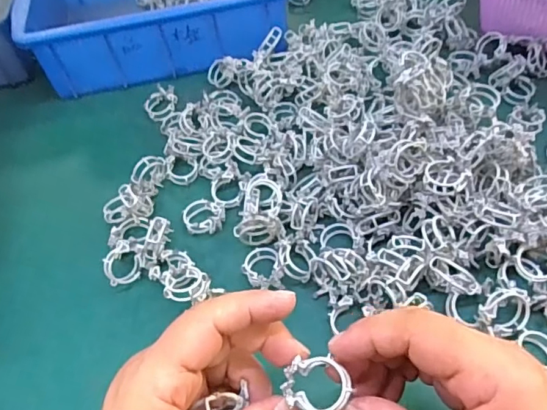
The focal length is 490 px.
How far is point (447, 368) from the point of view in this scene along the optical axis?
18.3 cm

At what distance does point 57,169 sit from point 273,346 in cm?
27.5

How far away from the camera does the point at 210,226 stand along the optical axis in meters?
0.346

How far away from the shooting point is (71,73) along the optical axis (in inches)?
17.20

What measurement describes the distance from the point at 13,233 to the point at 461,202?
0.324 metres

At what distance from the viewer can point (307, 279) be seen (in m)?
0.315

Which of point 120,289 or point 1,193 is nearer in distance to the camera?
point 120,289

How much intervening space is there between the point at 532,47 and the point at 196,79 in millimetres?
295

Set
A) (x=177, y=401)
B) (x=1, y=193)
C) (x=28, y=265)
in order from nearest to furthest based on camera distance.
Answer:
(x=177, y=401) < (x=28, y=265) < (x=1, y=193)

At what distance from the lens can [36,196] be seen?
1.276 feet

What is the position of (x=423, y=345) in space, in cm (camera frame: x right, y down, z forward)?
(5.8, 5.4, 18.7)

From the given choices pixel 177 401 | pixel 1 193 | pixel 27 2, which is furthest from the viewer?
pixel 27 2

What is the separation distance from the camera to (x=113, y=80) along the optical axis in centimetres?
45.3

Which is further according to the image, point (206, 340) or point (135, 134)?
point (135, 134)

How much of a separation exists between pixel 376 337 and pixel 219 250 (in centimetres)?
17.0

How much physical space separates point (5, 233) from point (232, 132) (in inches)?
7.45

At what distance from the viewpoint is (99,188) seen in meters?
0.385

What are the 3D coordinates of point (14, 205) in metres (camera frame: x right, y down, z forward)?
(-0.205, 0.000, 0.385)

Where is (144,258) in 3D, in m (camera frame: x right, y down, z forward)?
(-0.087, 0.036, 0.327)

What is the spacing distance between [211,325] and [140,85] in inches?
12.54

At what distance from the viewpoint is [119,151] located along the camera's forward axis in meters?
0.407

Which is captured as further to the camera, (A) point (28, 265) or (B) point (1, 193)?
(B) point (1, 193)

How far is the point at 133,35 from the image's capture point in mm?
422
